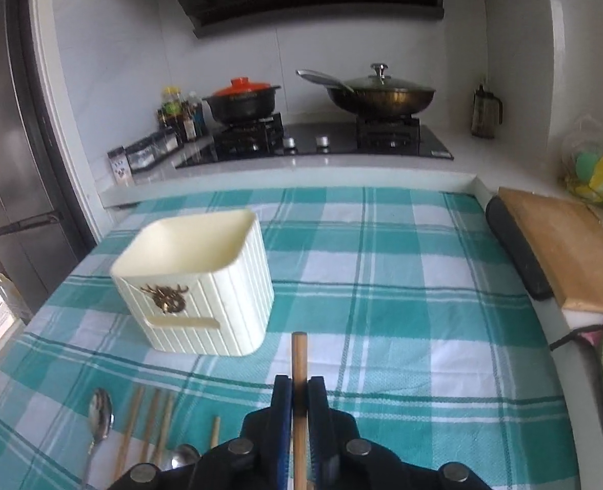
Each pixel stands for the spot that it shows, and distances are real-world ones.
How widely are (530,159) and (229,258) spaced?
32.90 inches

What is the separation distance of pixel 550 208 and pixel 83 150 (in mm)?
1153

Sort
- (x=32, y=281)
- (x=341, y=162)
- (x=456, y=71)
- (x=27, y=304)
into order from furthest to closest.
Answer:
(x=27, y=304)
(x=32, y=281)
(x=456, y=71)
(x=341, y=162)

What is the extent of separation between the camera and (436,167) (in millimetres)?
661

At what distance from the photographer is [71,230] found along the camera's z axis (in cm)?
85.6

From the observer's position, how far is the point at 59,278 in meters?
1.026

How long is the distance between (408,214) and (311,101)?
770 millimetres

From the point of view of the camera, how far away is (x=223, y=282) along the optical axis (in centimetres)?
29.0

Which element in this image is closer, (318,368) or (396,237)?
(318,368)

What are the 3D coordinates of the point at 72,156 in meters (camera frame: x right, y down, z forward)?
(-0.651, -0.289, 0.713)

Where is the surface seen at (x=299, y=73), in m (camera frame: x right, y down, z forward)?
(-0.003, -0.365, 0.596)

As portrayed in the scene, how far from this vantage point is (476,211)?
1.926ft

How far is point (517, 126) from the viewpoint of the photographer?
753 millimetres

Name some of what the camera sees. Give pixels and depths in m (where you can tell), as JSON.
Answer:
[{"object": "wooden cutting board", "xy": [574, 258]}, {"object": "wok", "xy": [379, 91], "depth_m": 0.730}]

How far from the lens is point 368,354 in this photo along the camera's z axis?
33.2 cm

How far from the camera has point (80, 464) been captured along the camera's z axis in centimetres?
22.3

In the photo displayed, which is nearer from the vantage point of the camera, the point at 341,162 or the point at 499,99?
the point at 341,162

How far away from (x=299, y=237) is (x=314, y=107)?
2.658ft
